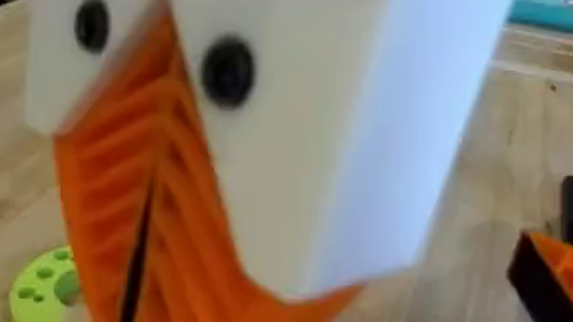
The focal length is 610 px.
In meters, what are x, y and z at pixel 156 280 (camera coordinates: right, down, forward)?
(-0.027, 0.025, 0.123)

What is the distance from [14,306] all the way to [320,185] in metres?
0.302

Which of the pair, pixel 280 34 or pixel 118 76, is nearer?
pixel 280 34

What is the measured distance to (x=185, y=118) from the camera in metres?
0.117

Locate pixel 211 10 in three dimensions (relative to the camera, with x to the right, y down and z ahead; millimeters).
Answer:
(-12, -24, 99)

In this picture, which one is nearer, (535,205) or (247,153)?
(247,153)

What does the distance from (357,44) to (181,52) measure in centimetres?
4.2

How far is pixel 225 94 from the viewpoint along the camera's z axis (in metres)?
0.099

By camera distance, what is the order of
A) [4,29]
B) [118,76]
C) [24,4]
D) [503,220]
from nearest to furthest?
[118,76] → [503,220] → [4,29] → [24,4]

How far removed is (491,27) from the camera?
9.6cm

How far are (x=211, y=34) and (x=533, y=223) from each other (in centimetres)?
48.5

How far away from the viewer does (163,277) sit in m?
0.121

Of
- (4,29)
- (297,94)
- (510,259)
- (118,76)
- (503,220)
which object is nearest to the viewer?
(297,94)

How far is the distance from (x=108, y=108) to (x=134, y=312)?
48 millimetres

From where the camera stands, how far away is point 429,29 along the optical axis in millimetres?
89

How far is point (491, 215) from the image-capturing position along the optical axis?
530 mm

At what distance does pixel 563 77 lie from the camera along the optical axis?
2.687 ft

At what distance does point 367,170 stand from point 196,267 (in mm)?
42

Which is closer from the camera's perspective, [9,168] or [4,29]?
[9,168]

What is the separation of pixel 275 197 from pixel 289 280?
0.014 meters

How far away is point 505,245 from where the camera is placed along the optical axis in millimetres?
494

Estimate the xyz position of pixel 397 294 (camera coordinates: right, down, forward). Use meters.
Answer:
(0.077, 0.092, 0.424)

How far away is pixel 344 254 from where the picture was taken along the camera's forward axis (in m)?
0.096
